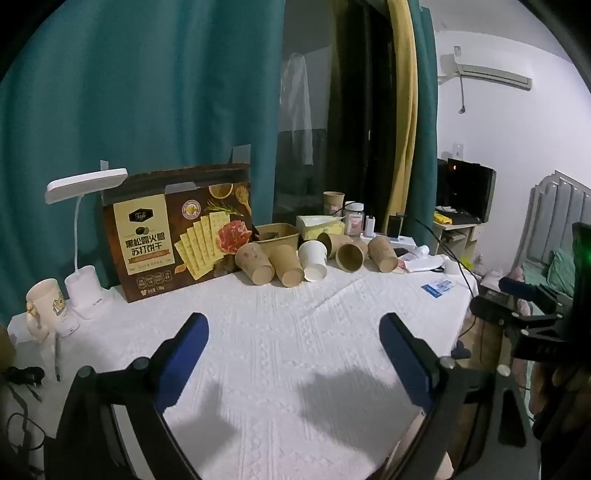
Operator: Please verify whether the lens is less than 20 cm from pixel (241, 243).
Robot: no
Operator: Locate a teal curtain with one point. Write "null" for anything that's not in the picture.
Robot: (147, 92)
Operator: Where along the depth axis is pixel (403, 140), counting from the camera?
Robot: 93.4 cm
